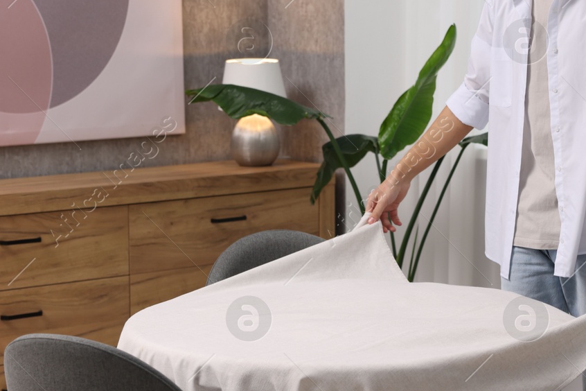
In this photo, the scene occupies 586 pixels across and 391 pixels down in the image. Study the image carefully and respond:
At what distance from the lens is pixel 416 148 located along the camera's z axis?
108 inches

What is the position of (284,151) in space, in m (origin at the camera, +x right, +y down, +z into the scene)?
(-0.04, -0.20, 4.82)

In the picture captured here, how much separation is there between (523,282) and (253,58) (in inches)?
90.0

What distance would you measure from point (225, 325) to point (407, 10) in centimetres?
242

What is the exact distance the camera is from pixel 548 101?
8.52 ft

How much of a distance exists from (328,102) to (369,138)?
607mm

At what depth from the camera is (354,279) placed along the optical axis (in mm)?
2733

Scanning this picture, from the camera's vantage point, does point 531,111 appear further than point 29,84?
No

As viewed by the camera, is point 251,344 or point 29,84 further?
point 29,84

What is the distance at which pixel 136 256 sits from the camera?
3.99 metres

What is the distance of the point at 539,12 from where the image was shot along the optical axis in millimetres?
2645

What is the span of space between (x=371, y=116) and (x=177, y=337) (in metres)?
2.45

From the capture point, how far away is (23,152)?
4279mm

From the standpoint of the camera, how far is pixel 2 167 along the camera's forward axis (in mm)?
4247

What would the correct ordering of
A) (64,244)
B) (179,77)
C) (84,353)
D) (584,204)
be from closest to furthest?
(84,353) → (584,204) → (64,244) → (179,77)

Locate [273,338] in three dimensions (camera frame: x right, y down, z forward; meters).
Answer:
(-0.04, 0.28, 2.11)

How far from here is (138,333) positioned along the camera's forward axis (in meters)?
2.22

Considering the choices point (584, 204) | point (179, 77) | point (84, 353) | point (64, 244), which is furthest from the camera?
point (179, 77)

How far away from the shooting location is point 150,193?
4006mm

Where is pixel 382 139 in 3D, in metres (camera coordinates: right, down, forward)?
(0.32, -0.20, 3.87)

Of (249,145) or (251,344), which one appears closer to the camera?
(251,344)

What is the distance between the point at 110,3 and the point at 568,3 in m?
2.32

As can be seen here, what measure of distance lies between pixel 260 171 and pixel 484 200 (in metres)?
0.89
